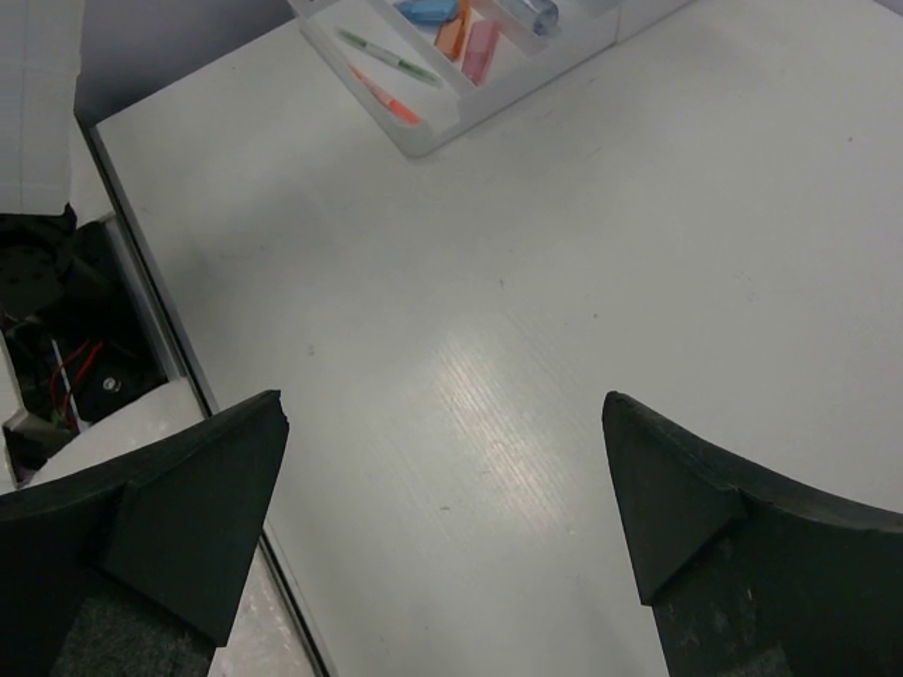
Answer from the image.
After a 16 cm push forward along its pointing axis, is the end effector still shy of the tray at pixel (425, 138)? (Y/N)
Y

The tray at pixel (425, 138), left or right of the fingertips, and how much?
left by 3.1 cm

